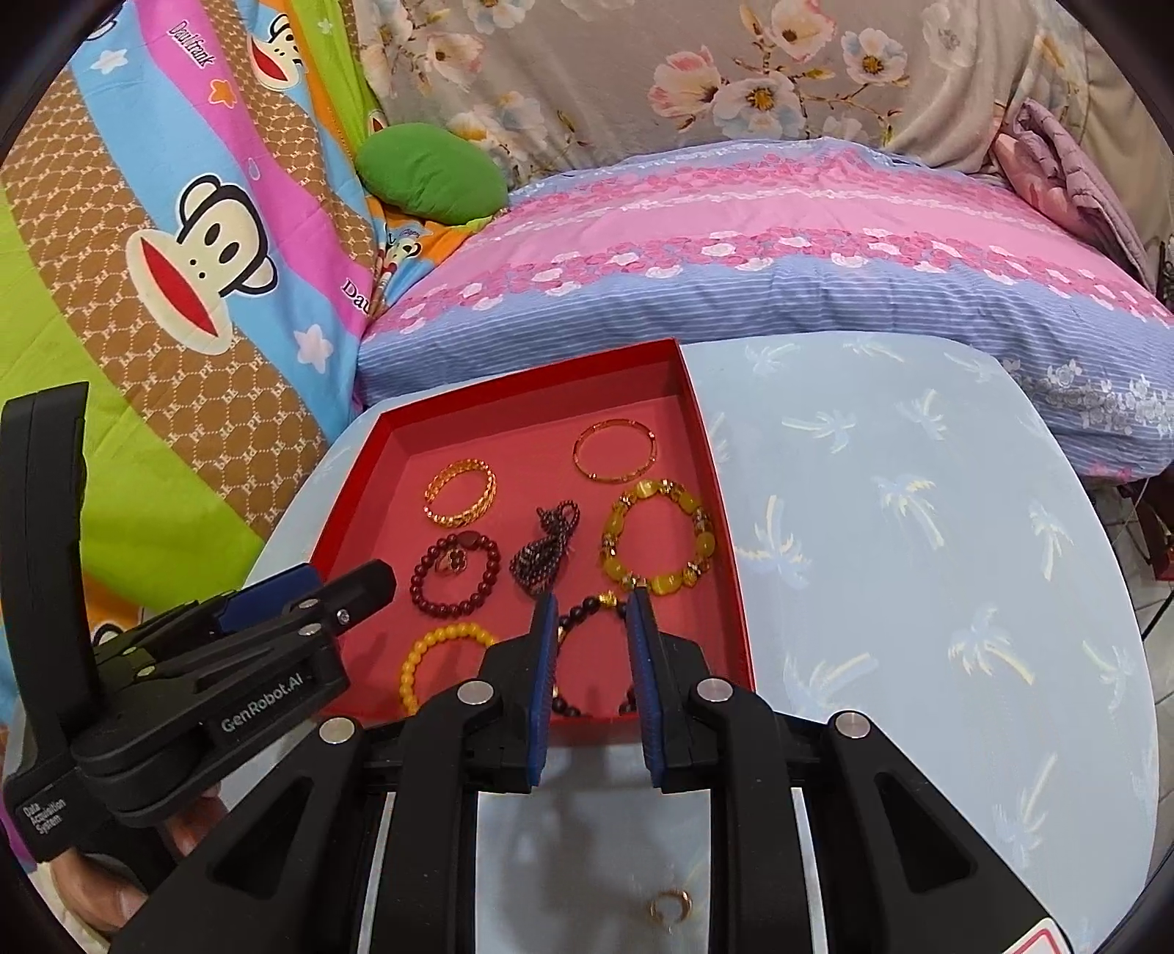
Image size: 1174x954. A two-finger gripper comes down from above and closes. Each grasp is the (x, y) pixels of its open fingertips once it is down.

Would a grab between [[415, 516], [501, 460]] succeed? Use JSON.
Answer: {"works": true}

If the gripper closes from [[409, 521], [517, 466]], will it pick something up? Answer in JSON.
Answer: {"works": true}

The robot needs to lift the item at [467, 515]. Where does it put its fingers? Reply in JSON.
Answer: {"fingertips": [[418, 525], [503, 464]]}

